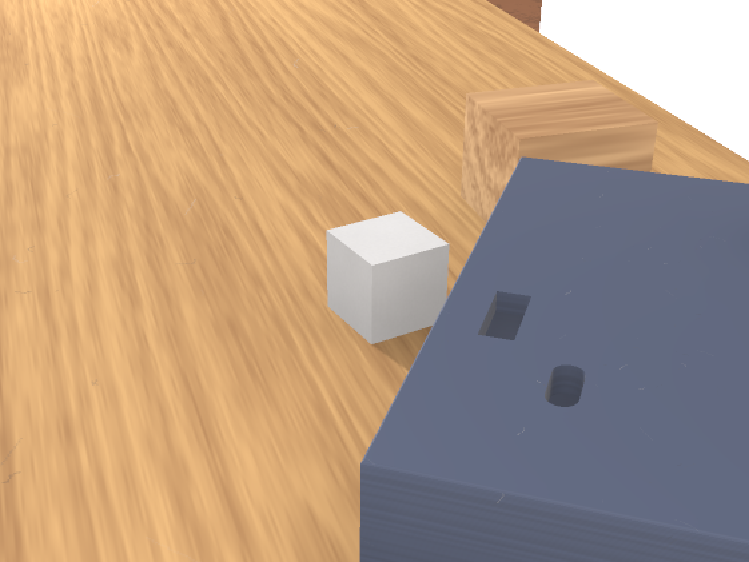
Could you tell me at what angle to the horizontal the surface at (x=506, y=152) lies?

90 deg

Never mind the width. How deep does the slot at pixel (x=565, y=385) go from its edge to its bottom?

0.7 centimetres

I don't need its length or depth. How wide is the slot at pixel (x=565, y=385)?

0.7 centimetres

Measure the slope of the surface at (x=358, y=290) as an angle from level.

90 deg

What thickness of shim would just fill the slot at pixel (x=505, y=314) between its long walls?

0.8 centimetres

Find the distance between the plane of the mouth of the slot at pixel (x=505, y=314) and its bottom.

0.6 centimetres

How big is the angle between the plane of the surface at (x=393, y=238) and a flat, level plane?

0 deg

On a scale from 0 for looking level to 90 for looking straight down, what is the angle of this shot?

29 deg

